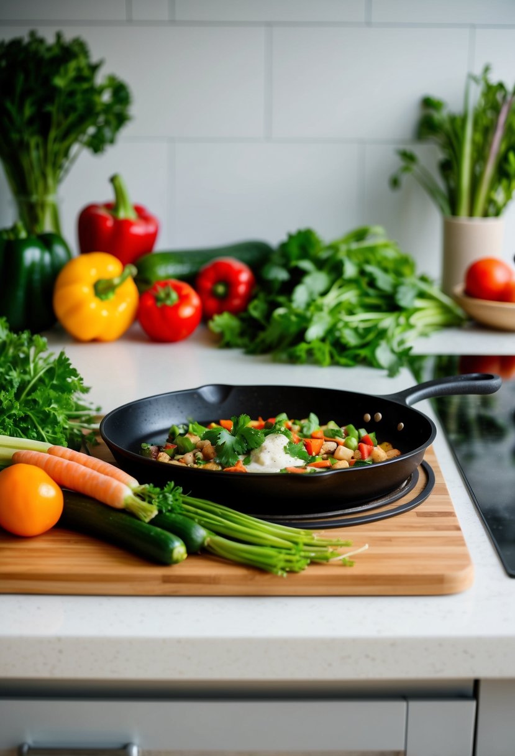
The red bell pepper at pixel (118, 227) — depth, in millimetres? 1605 mm
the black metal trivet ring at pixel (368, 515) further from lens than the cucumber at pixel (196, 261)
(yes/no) no
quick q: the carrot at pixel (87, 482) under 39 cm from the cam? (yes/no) no
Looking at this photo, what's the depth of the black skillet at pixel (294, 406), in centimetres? 115.5 cm
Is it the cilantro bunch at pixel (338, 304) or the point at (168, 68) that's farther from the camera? the point at (168, 68)
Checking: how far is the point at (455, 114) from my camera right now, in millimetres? 1702 mm
